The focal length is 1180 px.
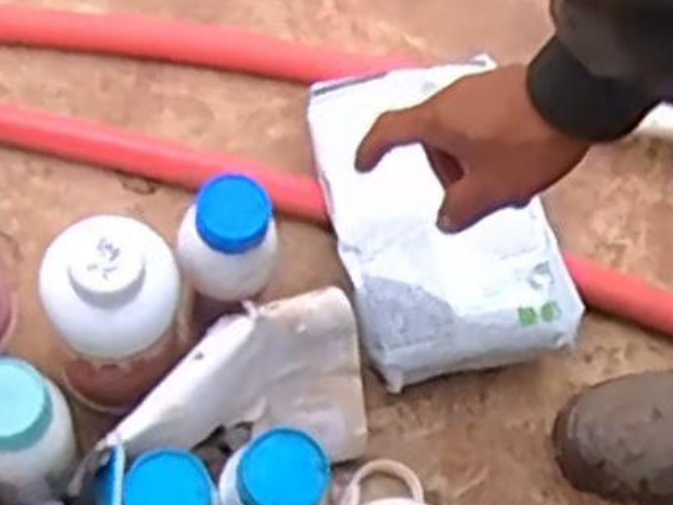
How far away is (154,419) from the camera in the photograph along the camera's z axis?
72.8 cm

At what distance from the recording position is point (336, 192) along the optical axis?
2.984 ft

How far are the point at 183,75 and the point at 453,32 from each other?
23.8 cm

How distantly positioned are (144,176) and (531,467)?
1.277 ft

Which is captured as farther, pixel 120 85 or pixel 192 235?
pixel 120 85

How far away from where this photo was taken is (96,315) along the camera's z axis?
72.4 centimetres

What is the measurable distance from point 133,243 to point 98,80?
1.041ft

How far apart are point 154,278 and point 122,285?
2.4 cm

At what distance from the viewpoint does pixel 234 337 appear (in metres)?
0.78

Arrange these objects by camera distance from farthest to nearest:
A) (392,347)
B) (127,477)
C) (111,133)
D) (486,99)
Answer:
1. (111,133)
2. (392,347)
3. (127,477)
4. (486,99)

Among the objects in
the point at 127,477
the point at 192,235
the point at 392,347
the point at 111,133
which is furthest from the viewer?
the point at 111,133

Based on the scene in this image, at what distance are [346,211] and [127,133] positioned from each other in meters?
0.21

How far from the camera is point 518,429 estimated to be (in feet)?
3.06

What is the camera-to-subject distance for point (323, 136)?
0.93 metres

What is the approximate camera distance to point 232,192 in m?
0.77

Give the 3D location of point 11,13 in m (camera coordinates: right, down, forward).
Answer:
(-0.280, -0.206, 1.016)

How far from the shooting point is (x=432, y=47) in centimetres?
104.7

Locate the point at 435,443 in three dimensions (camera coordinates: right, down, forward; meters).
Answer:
(0.077, 0.149, 0.918)

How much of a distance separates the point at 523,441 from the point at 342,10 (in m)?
0.41

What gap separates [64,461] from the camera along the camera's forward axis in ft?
2.51

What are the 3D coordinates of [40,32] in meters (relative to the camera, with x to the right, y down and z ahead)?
(-0.256, -0.190, 1.018)

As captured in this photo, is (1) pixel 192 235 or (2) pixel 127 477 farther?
(1) pixel 192 235

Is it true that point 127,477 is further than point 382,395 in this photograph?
No
